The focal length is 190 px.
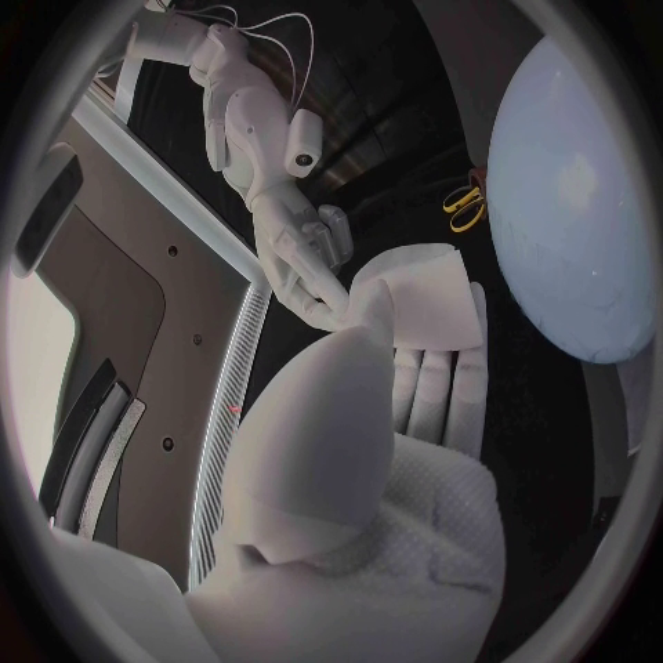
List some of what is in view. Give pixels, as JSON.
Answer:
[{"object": "yellow-handled scissors", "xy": [466, 207]}]

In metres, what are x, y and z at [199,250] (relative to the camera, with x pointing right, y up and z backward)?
(-0.990, 0.488, -1.122)

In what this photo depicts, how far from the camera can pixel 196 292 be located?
109.8cm

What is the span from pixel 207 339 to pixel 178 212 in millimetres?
804

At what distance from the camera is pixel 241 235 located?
1.337 m

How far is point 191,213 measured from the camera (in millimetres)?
1052

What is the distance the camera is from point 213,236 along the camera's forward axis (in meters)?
1.183

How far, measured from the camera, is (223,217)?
4.004ft

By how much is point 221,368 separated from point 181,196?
3.598ft

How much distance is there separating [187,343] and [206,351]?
0.144m

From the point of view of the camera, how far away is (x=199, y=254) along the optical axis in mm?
1122

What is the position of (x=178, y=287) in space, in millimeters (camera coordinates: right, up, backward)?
(-1059, 247, -1006)

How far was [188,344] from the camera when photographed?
1.029 meters

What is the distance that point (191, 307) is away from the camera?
1064 mm

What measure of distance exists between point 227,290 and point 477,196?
4.843 feet
